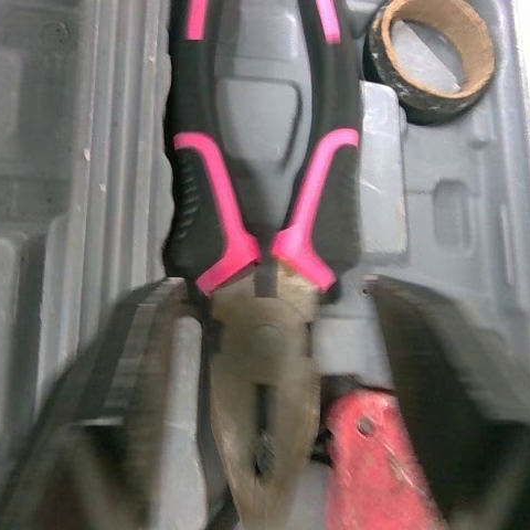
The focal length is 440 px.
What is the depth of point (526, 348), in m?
0.127
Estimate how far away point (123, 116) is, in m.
0.114
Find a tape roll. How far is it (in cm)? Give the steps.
Pixel: (454, 19)
Edge pixels: (363, 62), (494, 62)
Span in the image = 494 - 363 = 131 px
Physical span ≈ 4.3 cm
Depth = focal length * physical span / span in the image = 440 * 4.3 / 131 = 14.4 cm
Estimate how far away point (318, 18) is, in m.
0.127
